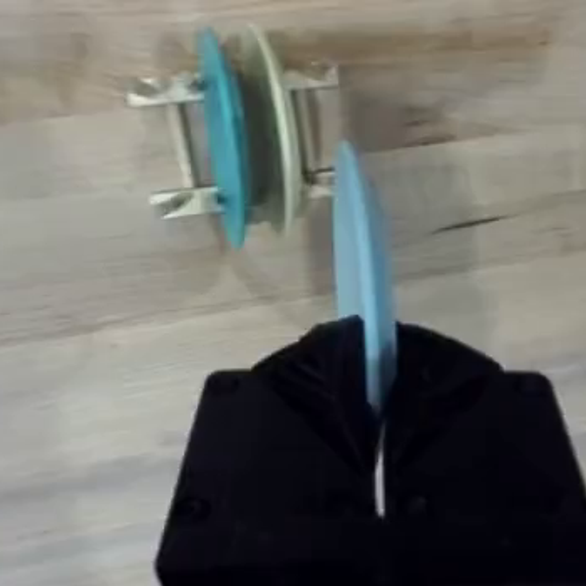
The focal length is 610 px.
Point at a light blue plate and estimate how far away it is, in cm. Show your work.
Location: (225, 114)
Opposite edges: (216, 38), (238, 246)
Apparent size = √((238 − 216)² + (246 − 38)²) = 209 px
Actual size ≈ 10.2 cm
Distance from the camera = focal length × actual size ÷ apparent size = 610 × 10.2 ÷ 209 = 29.8 cm
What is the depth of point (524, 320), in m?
0.455
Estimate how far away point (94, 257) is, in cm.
39.2
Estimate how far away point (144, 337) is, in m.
0.409
